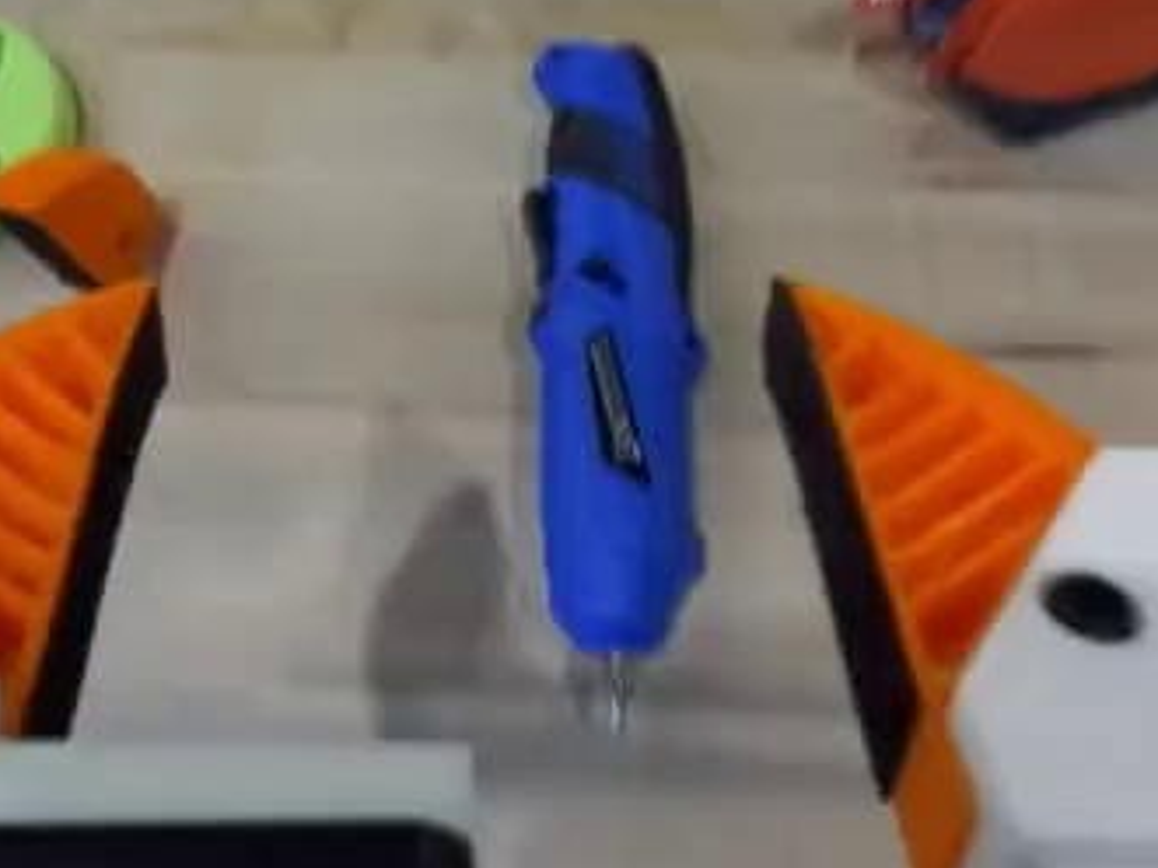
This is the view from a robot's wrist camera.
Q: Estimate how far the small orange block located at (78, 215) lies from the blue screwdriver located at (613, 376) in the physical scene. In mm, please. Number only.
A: 171
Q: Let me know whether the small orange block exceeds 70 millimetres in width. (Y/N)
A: N.
